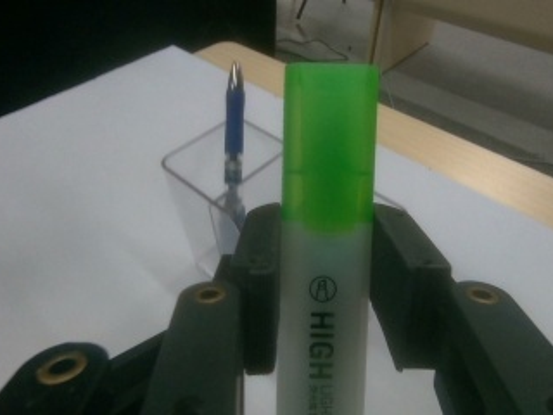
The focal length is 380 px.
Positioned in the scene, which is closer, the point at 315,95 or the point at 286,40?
the point at 315,95

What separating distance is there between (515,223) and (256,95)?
0.302m

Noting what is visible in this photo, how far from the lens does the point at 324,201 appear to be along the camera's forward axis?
0.257 ft

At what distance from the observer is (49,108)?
1.423 feet

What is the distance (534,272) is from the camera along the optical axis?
27.7cm

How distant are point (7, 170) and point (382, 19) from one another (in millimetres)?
1562

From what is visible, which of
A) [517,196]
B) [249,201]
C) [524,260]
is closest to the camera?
[249,201]

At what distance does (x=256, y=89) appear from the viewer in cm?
45.6

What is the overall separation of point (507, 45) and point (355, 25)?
0.845 meters

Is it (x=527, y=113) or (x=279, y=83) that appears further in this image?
(x=527, y=113)

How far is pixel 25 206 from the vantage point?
1.083 feet

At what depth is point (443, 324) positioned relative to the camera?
0.227ft

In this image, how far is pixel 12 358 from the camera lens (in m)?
0.241

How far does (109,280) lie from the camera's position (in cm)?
27.9

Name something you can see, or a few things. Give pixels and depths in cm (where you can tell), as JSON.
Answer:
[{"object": "clear plastic organiser", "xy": [211, 196]}, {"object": "green-capped highlighter", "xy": [327, 225], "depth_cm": 7.8}, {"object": "blue pen", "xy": [234, 121], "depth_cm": 23.0}]

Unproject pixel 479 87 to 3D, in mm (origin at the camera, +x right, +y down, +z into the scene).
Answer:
(957, -566, 1724)

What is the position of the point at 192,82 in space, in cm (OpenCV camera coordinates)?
(-10.3, -15.5, 46.8)

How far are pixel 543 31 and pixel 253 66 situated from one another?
4.030 ft
